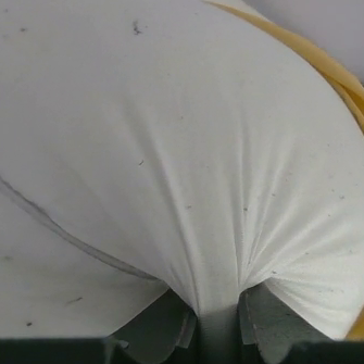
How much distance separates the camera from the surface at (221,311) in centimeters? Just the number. 9.6
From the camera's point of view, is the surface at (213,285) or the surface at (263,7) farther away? surface at (263,7)
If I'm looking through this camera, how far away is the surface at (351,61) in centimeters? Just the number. 93.6
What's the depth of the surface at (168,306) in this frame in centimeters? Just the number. 9.4
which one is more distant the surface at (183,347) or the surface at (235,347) surface at (235,347)
